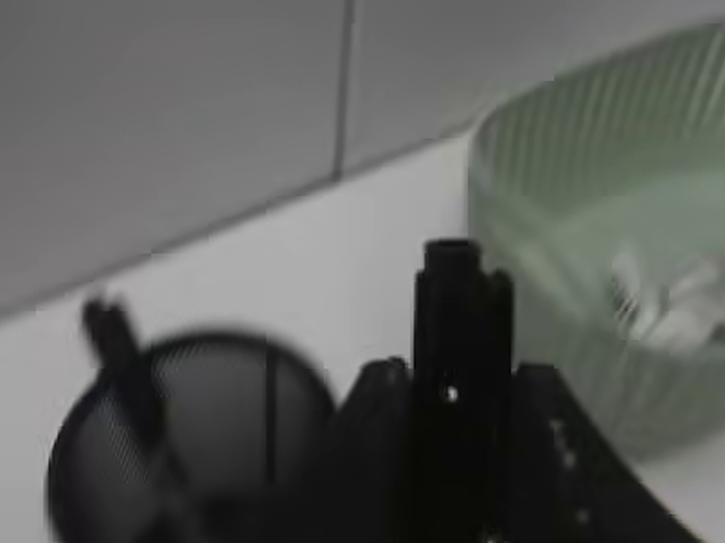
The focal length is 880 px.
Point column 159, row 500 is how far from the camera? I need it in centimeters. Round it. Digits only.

27

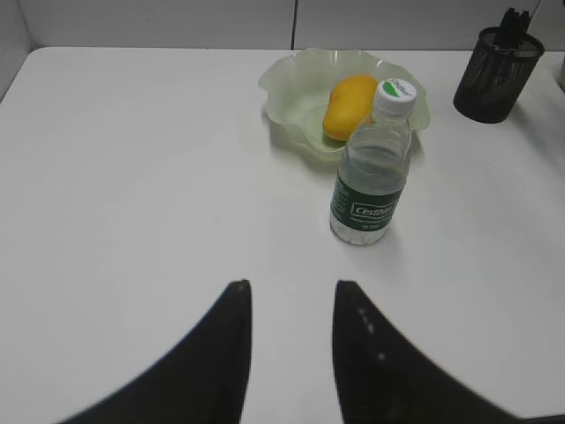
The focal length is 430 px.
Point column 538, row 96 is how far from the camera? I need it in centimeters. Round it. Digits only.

66

